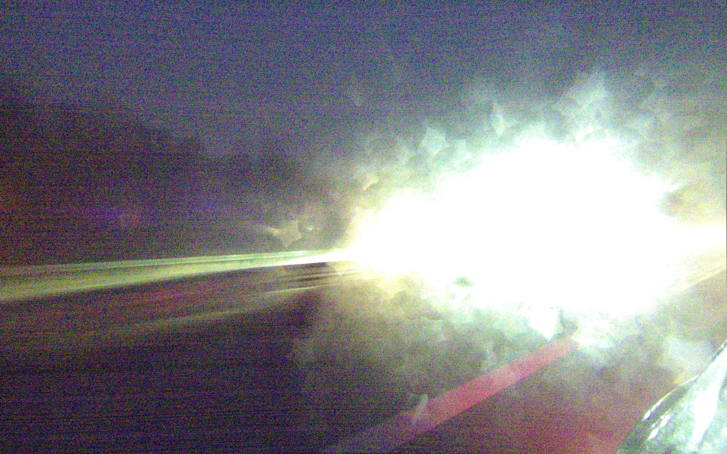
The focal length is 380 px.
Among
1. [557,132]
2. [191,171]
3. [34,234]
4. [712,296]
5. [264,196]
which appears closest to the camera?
[557,132]

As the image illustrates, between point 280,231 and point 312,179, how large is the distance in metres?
6.19

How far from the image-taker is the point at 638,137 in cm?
217

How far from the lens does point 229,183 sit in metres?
31.0

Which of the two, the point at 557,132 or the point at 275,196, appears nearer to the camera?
the point at 557,132

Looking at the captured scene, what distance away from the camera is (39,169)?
19.7 m

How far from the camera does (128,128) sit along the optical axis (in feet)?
76.7

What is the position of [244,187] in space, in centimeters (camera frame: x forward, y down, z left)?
(3098, -277, 943)

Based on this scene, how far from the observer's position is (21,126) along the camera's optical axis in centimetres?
2434

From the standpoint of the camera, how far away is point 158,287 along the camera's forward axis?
7533 millimetres

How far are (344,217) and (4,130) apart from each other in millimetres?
28273

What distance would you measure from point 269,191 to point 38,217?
15.5m

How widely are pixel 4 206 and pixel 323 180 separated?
25629mm

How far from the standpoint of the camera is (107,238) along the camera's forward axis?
76.6 feet

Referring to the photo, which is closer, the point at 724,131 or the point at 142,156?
the point at 142,156

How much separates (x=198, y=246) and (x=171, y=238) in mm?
2025

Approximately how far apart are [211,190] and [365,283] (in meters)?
23.5

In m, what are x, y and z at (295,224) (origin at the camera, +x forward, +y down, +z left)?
(40.21, 0.22, 6.81)

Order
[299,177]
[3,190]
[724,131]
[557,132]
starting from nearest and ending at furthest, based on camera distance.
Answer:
[557,132] → [3,190] → [299,177] → [724,131]

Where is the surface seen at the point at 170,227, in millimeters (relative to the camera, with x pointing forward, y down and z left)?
(25822, 313, 12935)

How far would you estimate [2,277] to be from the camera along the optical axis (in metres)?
15.3

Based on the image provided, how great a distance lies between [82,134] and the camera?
21683 mm
